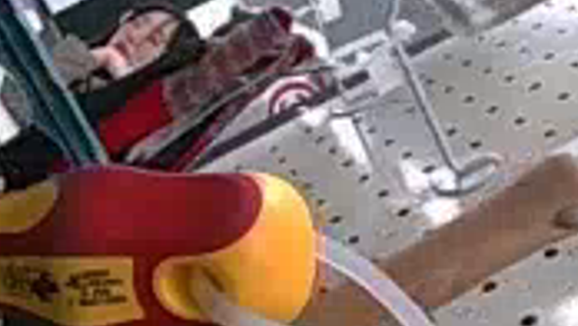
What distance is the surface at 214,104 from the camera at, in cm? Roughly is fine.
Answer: The depth is 30 centimeters.
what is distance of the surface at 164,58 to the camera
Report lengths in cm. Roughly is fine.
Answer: Depth: 31 centimeters.
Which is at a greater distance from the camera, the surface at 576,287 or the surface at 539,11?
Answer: It would be the surface at 539,11.
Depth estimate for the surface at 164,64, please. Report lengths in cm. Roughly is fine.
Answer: It's 31 centimeters away.
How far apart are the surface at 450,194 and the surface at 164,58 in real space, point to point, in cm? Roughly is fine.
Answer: Approximately 16 centimeters.
